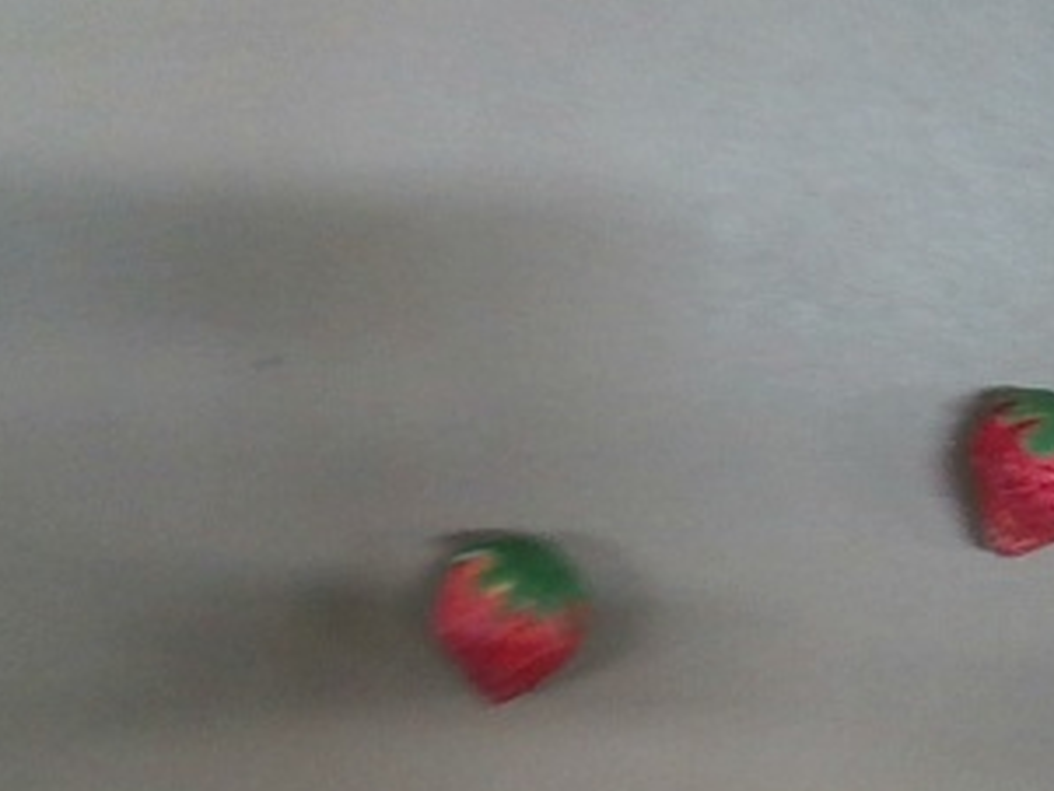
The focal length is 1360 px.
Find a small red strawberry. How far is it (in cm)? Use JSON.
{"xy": [509, 596], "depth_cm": 28.3}
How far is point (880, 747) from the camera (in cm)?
31.1
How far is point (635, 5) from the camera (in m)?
0.280
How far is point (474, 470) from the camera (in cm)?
29.8
